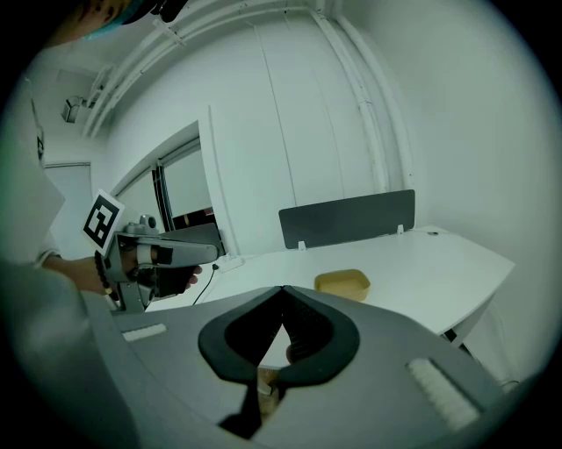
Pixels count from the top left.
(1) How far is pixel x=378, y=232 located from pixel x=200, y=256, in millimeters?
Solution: I'd say 824 mm.
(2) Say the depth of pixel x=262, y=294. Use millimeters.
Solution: Approximately 91 mm.
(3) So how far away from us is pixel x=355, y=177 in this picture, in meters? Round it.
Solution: It's 0.73 m away.
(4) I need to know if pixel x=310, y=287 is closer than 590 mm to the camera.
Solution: yep
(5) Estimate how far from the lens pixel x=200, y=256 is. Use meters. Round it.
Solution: 0.15 m.
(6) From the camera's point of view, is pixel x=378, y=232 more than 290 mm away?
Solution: yep
